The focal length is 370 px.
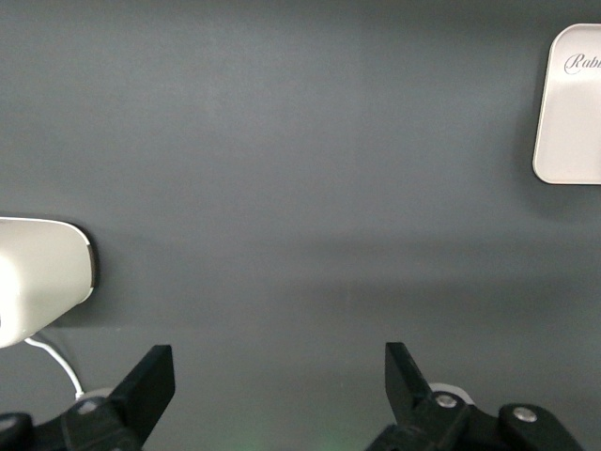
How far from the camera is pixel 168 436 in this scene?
65.5 cm

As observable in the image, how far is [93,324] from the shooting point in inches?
23.72

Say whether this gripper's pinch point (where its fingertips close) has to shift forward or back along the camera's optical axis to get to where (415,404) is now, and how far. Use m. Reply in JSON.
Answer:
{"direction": "back", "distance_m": 0.051}

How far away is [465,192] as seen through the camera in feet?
1.848

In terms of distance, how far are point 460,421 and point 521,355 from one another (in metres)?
0.653

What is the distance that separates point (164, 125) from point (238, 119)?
110 mm

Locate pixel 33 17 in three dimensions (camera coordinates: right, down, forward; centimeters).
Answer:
(-37.1, -29.1, 49.8)

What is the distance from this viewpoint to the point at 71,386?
2.066 ft

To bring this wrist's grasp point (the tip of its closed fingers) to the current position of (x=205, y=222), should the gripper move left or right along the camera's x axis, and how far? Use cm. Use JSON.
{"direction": "left", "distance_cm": 14.3}

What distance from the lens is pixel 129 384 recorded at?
0.386 feet

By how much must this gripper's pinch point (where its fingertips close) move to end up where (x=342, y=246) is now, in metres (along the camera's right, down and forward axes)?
(0.072, -0.035, 0.416)

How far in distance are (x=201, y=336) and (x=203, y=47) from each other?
450mm

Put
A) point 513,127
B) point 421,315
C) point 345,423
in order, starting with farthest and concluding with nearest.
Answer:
point 345,423 > point 421,315 > point 513,127

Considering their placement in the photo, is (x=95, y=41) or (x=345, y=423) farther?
(x=345, y=423)

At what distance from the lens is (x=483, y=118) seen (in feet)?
1.767

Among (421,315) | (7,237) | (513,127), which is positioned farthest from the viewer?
(421,315)

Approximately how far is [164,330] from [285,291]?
0.215 meters

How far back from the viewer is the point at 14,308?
0.417 metres

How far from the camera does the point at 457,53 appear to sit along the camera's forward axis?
20.37 inches

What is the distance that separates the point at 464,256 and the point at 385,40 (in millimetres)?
352

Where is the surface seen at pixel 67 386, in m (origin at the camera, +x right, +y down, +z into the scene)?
(-0.413, 0.274, 0.630)

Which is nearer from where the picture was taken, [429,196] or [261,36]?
[261,36]

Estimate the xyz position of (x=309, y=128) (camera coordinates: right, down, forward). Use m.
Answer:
(0.009, -0.150, 0.538)

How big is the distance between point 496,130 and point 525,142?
0.165 feet

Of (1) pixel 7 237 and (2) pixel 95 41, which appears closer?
(1) pixel 7 237

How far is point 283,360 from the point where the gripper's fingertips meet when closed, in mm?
488

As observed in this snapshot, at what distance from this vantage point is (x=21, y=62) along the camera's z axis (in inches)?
20.08
